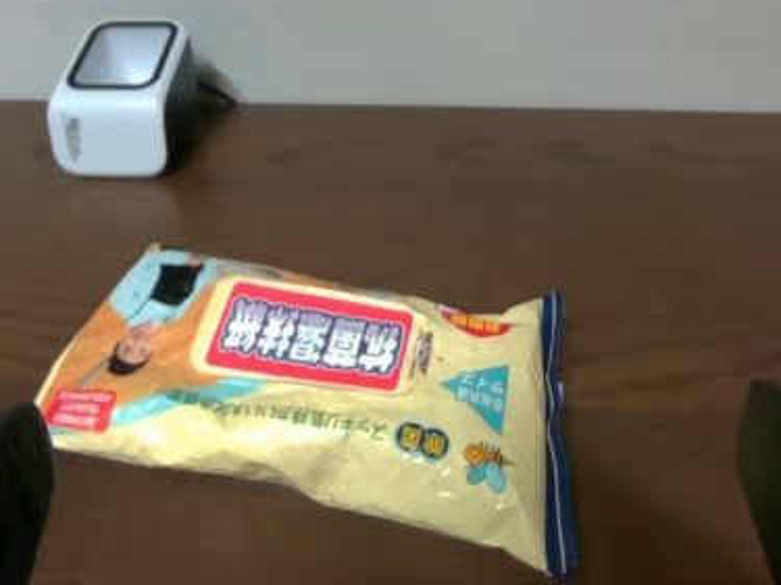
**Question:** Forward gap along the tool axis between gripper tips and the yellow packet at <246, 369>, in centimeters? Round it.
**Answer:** Around 15 centimeters forward.

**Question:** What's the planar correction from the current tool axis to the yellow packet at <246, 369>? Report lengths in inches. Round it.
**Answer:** The gripper should go 2 inches to the left and 4 inches down.

